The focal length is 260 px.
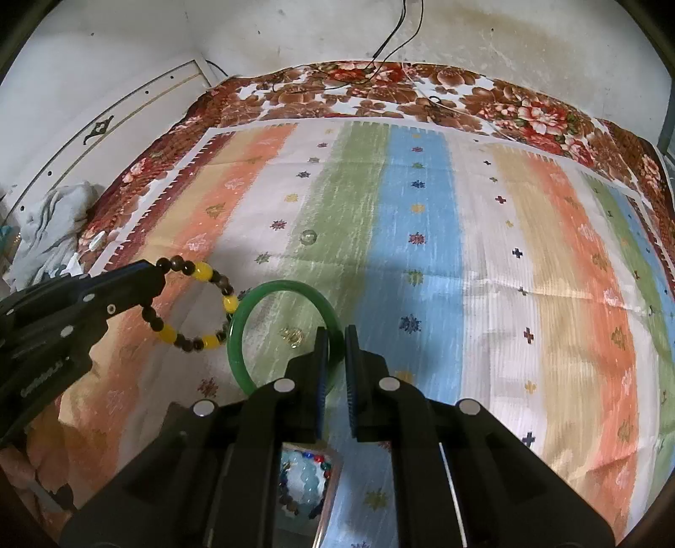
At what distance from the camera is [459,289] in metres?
0.27

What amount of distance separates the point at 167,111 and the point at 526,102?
4.225ft

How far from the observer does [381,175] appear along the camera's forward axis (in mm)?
405

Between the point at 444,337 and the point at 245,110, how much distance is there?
0.83 metres

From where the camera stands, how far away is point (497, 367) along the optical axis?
214 millimetres

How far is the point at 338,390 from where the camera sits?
0.735 ft

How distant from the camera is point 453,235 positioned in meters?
0.32

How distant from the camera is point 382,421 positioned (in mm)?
67

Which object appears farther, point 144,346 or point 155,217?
point 155,217

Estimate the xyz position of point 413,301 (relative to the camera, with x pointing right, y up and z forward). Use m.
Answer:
(0.082, -0.031, 0.271)

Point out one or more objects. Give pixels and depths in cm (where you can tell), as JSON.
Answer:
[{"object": "tray", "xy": [333, 464], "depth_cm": 18.1}, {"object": "green bangle", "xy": [247, 312]}]

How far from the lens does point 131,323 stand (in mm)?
276

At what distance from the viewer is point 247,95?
2.361ft

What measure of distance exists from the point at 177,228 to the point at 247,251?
0.568 ft

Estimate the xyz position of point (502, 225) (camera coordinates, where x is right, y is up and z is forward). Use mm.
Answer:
(239, 68, 318)

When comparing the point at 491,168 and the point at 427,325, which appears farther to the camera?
the point at 491,168

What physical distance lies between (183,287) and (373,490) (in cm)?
32.9

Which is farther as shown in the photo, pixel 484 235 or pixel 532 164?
pixel 532 164
